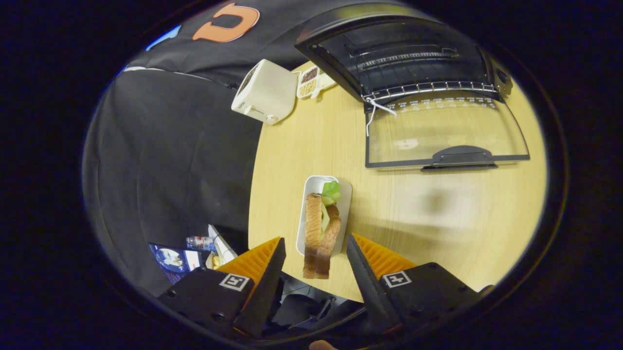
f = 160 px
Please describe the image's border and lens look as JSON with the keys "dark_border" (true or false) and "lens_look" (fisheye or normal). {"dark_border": true, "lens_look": "fisheye"}
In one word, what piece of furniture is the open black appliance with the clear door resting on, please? Table
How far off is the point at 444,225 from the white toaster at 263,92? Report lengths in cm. Roughly 46.0 cm.
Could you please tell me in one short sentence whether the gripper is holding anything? The gripper's jaws are open and not holding anything.
